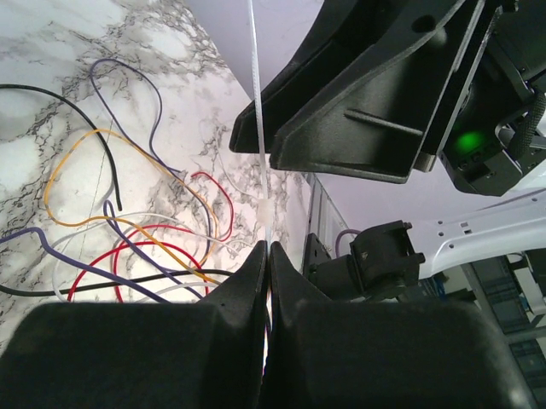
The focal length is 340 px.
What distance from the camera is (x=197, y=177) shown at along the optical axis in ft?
1.18

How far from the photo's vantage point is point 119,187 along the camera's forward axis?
0.869 feet

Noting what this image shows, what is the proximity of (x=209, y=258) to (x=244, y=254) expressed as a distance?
6.2 cm

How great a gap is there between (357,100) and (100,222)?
196 millimetres

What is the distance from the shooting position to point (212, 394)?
0.04 meters

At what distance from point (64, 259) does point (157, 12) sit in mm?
376

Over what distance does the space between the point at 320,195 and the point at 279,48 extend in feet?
1.00

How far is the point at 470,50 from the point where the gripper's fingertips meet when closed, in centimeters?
13.1

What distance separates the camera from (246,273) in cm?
10.3

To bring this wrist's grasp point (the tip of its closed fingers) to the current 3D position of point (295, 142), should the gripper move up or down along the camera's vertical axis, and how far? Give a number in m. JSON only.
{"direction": "up", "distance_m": 0.040}

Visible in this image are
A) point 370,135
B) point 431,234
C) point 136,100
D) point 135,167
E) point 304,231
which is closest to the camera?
point 370,135

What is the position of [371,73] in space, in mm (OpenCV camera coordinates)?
(36, -49, 122)

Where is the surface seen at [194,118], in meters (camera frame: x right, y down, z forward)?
(-0.096, -0.107, 0.406)

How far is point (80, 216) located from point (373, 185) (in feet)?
2.11

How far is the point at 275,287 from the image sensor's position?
3.60 inches

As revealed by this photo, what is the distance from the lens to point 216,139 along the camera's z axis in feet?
1.41

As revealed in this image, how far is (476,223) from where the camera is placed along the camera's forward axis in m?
0.41

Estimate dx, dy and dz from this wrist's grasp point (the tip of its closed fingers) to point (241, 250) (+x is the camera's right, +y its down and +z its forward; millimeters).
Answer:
(-28, 33, 225)

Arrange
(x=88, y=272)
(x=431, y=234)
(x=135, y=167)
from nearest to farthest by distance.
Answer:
(x=88, y=272) < (x=135, y=167) < (x=431, y=234)

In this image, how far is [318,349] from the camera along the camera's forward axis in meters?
0.03

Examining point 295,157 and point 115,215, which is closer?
point 295,157

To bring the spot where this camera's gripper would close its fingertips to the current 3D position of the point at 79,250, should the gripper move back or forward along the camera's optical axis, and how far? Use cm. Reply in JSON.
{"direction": "forward", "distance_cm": 6.5}

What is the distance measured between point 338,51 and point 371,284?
1.100 ft

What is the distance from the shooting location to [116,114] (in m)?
0.30

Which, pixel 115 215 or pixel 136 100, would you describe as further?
pixel 136 100

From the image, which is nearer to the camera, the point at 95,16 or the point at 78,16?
the point at 78,16

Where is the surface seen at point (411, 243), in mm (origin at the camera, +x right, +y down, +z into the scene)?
(174, 47, 418)
